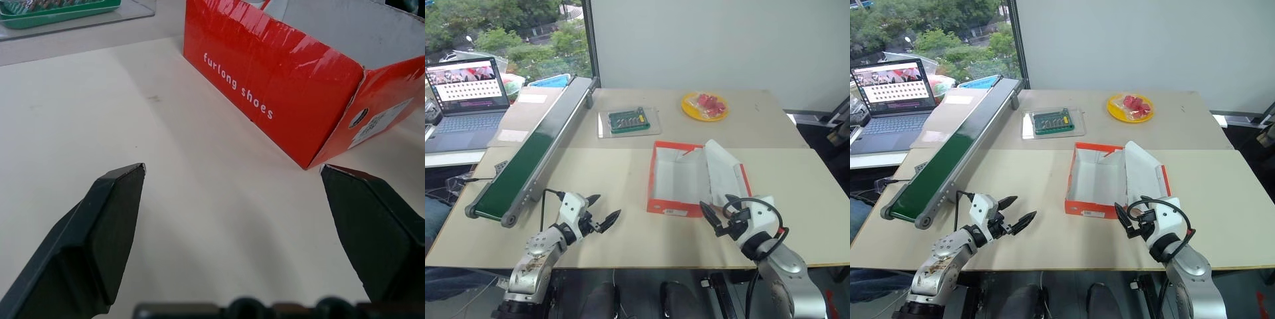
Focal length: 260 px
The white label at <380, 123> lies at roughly 210 mm from the camera.
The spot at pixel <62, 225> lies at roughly 64 mm from the camera.
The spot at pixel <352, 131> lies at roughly 183 mm from the camera.
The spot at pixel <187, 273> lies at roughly 124 mm from the camera.
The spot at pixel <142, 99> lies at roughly 218 mm from the camera.
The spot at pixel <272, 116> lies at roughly 198 mm from the camera.
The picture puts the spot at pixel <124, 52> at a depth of 270 mm.
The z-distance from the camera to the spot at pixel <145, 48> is 284 mm.
